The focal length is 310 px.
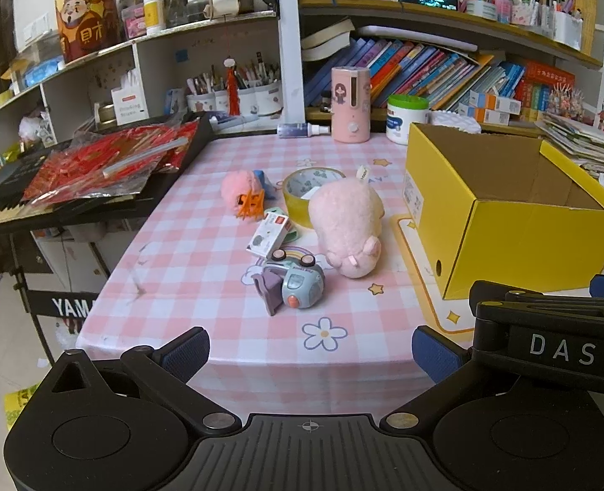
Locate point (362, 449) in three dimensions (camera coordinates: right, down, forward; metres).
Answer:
(0.011, 0.039, 0.050)

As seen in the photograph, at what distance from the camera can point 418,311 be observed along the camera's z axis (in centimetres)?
29.0

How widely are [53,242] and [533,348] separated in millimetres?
1495

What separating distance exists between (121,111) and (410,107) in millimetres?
801

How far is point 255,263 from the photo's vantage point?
0.36m

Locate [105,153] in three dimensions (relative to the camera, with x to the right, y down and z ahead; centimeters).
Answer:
(-44.1, -20.8, 58.3)

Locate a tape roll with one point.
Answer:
(307, 192)

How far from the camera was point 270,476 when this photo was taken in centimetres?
4.4

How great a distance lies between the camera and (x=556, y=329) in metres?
0.06

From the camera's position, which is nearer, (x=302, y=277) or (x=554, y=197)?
(x=302, y=277)

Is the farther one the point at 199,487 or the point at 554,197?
the point at 554,197

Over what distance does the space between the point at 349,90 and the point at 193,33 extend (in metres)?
0.63

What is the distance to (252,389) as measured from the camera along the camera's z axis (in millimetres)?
270

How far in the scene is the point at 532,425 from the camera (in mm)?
46

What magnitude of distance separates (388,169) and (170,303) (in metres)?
0.42

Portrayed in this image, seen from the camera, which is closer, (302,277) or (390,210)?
(302,277)

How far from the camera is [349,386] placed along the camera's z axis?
26.4 centimetres

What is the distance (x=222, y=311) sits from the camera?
30.4 centimetres
